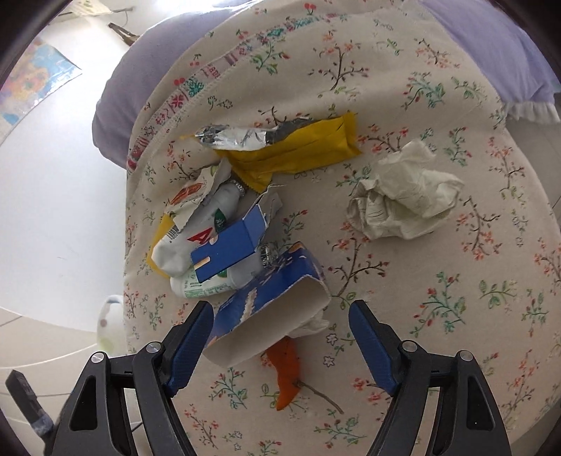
<question>Please estimate how far the spot at pixel [166, 321] lies from the spot at pixel [235, 212]. Answer in cm.</question>
<answer>15.9 centimetres</answer>
<question>What's the depth to the yellow wrapper at pixel [298, 147] (cm)?</question>
<answer>16.2 centimetres</answer>
<question>Quick one: the spot at pixel [166, 321] or the smaller blue box at pixel [228, 251], which is farther out from the camera?</question>
<answer>the spot at pixel [166, 321]</answer>
<question>Say the depth of the spot at pixel [102, 318]. Answer in cm.</question>
<answer>35.0 centimetres</answer>
<question>What's the distance from my viewpoint to the crumpled tissue at pixel [403, 200] (cm)?</question>
<answer>11.4 centimetres</answer>
